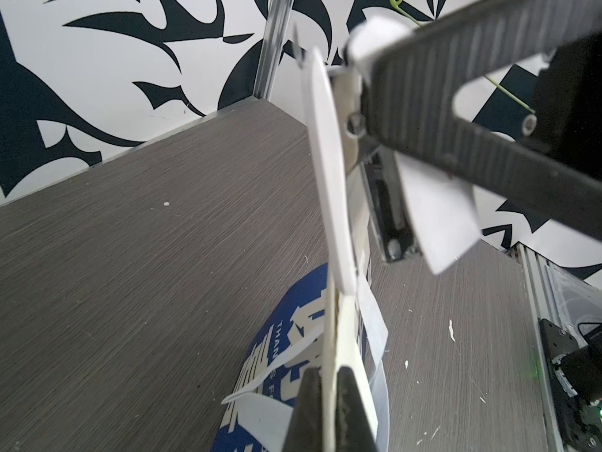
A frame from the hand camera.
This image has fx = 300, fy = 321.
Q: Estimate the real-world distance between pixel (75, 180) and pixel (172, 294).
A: 8.3 in.
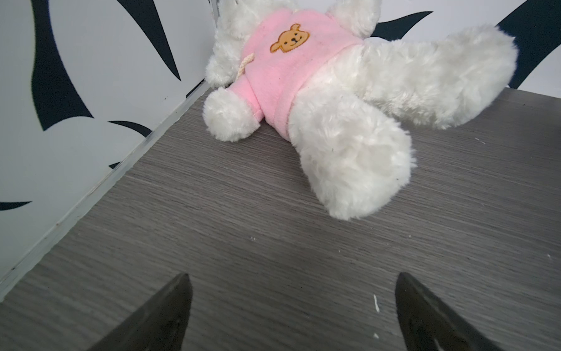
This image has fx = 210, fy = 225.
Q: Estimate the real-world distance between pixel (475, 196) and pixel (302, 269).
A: 7.2 in.
